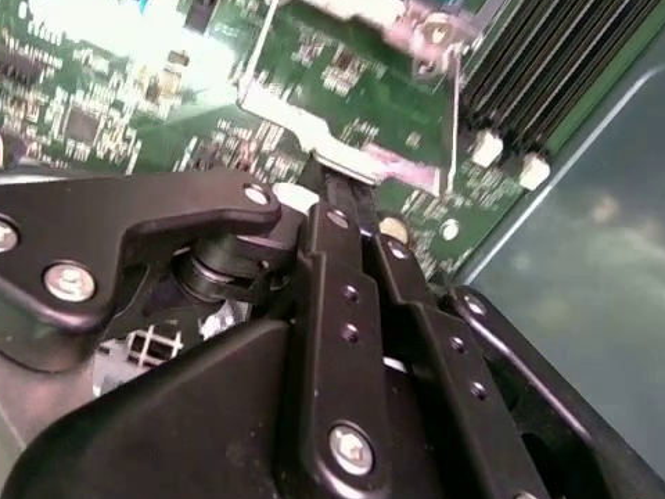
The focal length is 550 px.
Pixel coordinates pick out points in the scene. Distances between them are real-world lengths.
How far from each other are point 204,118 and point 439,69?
0.276 feet

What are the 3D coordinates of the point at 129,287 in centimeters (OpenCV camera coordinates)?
(-3.6, 0.7, 9.5)

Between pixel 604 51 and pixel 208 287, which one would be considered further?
pixel 604 51

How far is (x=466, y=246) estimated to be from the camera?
0.771ft

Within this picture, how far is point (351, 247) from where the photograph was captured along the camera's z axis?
0.369 ft

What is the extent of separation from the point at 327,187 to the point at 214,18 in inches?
3.10

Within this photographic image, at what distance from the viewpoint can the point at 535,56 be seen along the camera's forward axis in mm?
185

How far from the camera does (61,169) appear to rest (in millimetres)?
197

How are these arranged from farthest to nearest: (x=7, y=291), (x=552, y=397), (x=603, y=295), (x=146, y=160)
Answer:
(x=146, y=160), (x=603, y=295), (x=552, y=397), (x=7, y=291)

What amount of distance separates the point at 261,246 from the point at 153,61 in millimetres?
107

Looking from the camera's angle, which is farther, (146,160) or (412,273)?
(146,160)

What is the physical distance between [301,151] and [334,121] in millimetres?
17

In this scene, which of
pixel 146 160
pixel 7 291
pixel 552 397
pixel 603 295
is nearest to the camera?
pixel 7 291

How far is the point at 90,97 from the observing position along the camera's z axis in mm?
186

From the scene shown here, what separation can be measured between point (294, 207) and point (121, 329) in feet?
0.168

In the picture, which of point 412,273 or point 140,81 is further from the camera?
point 140,81

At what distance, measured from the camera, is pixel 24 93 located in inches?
7.22

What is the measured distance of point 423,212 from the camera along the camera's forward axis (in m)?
0.224

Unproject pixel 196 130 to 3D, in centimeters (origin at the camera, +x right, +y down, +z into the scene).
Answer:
(-5.0, -4.3, 19.7)

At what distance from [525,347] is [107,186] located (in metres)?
0.087

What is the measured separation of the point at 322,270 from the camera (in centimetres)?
9.6

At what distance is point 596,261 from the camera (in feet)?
0.590

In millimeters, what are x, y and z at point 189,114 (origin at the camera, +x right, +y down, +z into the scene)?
(-52, -49, 192)
